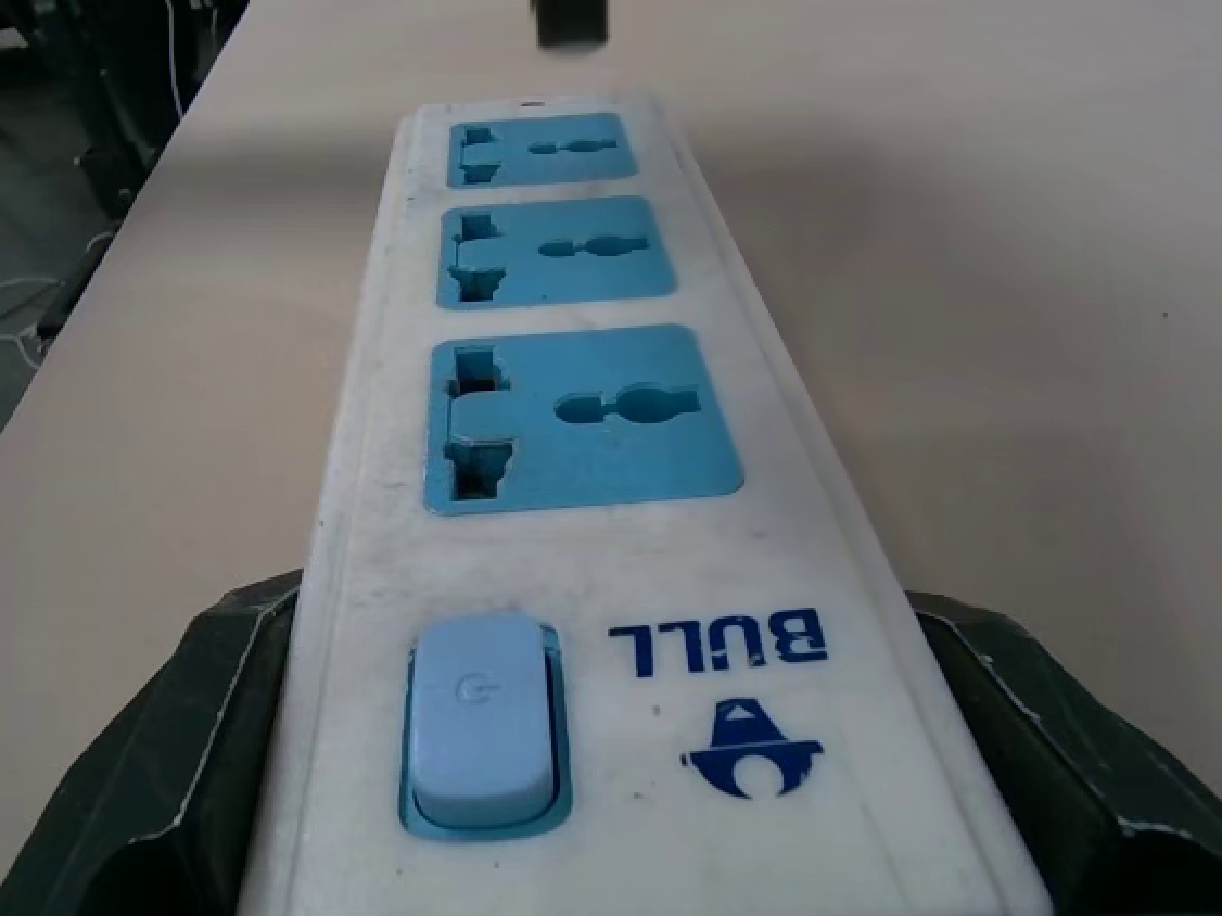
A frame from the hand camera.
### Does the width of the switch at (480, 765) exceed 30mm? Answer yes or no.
no

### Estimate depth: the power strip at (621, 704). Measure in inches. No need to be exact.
3

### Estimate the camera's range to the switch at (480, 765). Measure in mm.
63

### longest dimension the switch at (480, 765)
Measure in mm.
17

